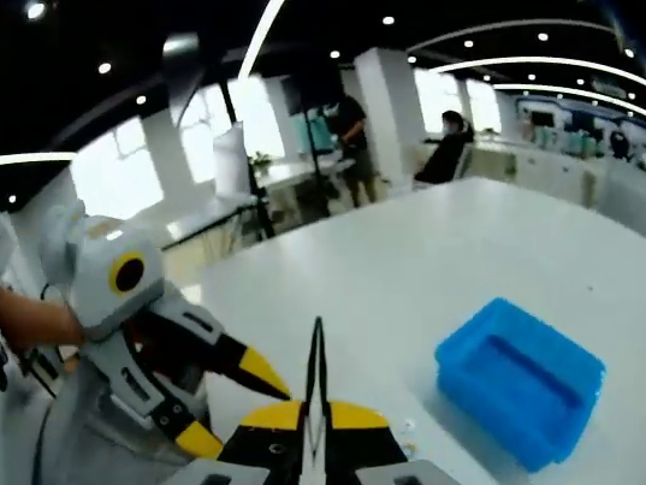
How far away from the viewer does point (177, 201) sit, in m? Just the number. 3.696
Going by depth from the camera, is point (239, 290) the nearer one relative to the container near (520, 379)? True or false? False
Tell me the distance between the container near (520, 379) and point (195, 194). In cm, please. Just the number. 438.4
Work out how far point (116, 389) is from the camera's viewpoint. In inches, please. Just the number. 3.7
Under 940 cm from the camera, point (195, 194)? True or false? True
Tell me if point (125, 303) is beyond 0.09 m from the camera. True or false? True
